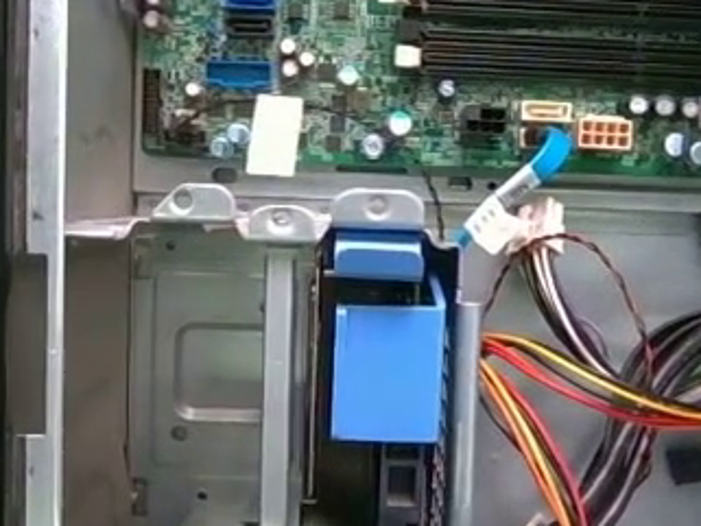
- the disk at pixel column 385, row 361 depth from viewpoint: 6.5 in
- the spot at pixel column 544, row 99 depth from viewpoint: 11.8 in
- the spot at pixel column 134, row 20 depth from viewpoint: 11.6 in
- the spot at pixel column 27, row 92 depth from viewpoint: 5.9 in
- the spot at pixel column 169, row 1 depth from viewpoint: 11.6 in
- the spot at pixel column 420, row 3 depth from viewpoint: 11.5 in
